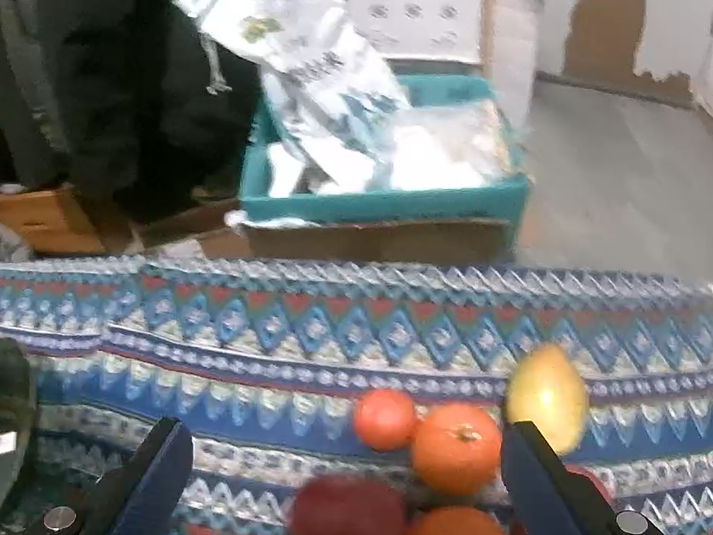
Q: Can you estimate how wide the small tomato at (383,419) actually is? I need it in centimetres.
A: 4.6
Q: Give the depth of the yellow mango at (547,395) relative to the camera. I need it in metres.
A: 0.283
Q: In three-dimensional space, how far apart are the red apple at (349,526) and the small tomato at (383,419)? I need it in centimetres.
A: 8.2
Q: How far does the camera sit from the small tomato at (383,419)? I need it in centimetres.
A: 30.6
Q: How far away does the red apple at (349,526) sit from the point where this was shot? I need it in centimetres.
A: 24.4
